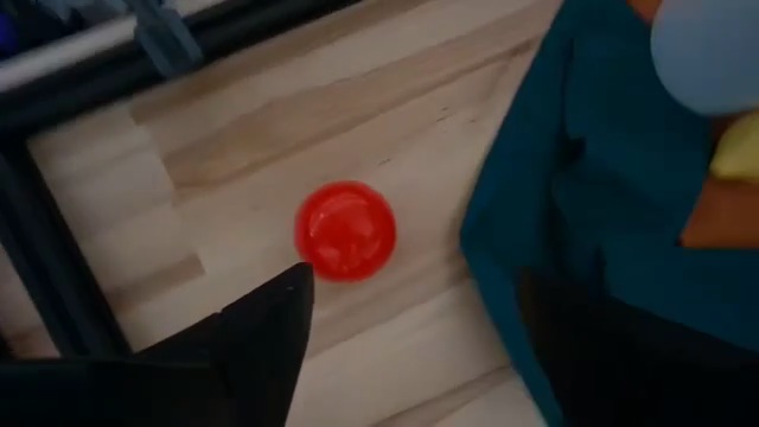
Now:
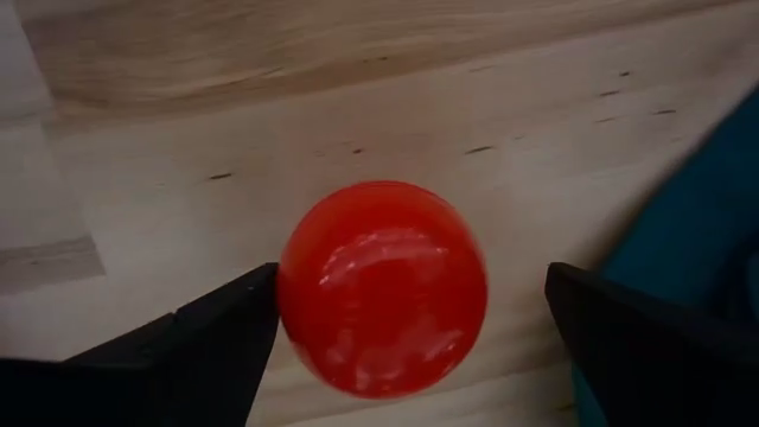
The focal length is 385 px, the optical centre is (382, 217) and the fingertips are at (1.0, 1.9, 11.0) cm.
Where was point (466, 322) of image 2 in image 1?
[383, 235]
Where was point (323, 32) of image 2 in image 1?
[297, 126]
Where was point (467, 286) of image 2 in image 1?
[379, 216]
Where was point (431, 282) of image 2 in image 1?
[360, 219]
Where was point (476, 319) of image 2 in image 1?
[389, 233]
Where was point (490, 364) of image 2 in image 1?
[437, 283]
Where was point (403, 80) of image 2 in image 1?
[339, 137]
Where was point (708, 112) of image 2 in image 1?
[495, 115]
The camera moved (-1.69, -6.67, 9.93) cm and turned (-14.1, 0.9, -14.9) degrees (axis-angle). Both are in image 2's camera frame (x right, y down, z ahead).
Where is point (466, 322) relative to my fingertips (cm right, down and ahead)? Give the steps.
In image 1: (383, 235)
Lens distortion: small
With the camera's turn undone = (383, 235) rotated by (14.1, -0.9, 14.9) degrees = (385, 139)
Disparity in y = 139 - 322 = -183 px
Pixels from centre = 139 - 217 = -78 px
Depth = (focal length * move down - pixels from centre * move ahead) / disparity = (385 * (-6.67) - (-78) * 9.93) / (-183) = (-2567.95 - (-774.54)) / (-183) = -1793.41 / (-183) = 9.8 cm
Right of the camera = (x - centre x) * depth / focal length = (466 - 382) * 9.8 / 385 = 2.1 cm
Down from the camera = (y - centre y) * depth / focal length = (322 - 217) * 9.8 / 385 = 2.7 cm
From the fingertips = (right, down, depth) - fingertips = (2.1, 2.7, 9.8) - (1.0, 1.9, 11.0) = (1.1, 0.8, -1.2) cm
Between the fingers? yes
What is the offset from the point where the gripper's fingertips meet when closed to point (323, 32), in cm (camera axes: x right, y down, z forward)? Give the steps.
In image 1: (297, 126)
Lens distortion: small
With the camera's turn undone = (297, 126) rotated by (14.1, -0.9, 14.9) degrees = (324, -5)
Disparity in y = -5 - 32 = -37 px
Pixels from centre = -5 - 217 = -222 px
Depth = (focal length * move down - pixels from centre * move ahead) / disparity = (385 * (-6.67) - (-222) * 9.93) / (-37) = (-2567.95 - (-2204.46)) / (-37) = -363.49 / (-37) = 9.8 cm
Right of the camera = (x - centre x) * depth / focal length = (323 - 382) * 9.8 / 385 = -1.5 cm
Down from the camera = (y - centre y) * depth / focal length = (32 - 217) * 9.8 / 385 = -4.7 cm
From the fingertips = (right, down, depth) - fingertips = (-1.5, -4.7, 9.8) - (1.0, 1.9, 11.0) = (-2.5, -6.6, -1.2) cm
Between the fingers? no
